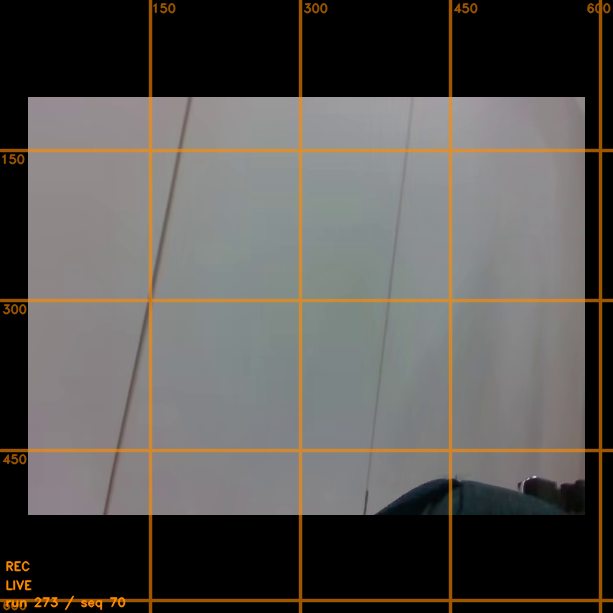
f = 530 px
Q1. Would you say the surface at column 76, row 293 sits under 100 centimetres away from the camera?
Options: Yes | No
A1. Yes

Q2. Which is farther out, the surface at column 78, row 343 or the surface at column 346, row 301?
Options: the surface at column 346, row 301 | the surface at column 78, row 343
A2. the surface at column 346, row 301

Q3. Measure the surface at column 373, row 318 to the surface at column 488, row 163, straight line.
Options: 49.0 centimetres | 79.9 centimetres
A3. 49.0 centimetres

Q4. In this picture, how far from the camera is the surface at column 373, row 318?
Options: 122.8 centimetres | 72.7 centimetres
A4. 72.7 centimetres

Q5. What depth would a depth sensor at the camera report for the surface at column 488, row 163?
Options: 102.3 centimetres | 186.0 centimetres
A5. 102.3 centimetres

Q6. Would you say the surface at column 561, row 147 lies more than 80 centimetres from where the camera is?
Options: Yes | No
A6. Yes

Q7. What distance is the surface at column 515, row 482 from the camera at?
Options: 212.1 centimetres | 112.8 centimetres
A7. 112.8 centimetres

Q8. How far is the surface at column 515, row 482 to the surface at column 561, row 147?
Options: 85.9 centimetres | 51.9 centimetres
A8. 85.9 centimetres

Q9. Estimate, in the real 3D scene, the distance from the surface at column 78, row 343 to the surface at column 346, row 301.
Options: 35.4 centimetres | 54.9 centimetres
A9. 35.4 centimetres

